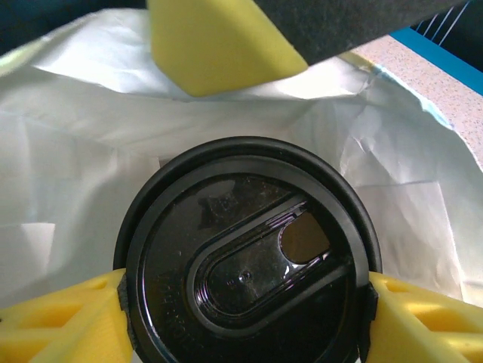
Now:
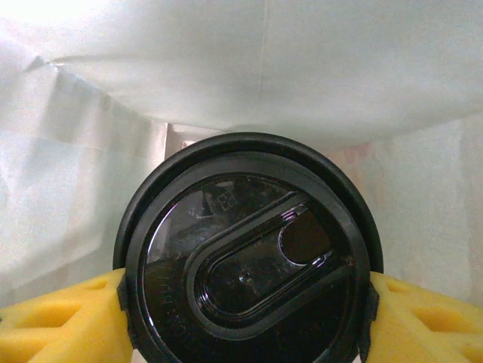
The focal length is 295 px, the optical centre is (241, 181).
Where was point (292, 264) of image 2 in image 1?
moved
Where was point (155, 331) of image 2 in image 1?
moved
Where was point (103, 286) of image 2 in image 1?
on the gripper
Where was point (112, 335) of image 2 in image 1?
on the gripper
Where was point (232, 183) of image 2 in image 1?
moved
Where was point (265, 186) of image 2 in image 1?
moved
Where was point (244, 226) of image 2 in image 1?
moved
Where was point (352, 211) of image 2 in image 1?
on the gripper
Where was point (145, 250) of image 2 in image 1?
moved
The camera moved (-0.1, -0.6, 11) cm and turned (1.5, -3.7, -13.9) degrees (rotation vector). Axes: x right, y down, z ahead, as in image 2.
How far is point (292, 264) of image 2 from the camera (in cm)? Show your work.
In image 1: it moved, so can't triangulate
Depth ≈ 9.1 cm
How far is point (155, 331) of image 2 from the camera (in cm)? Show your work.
In image 1: it moved, so can't triangulate
Depth ≈ 8.7 cm
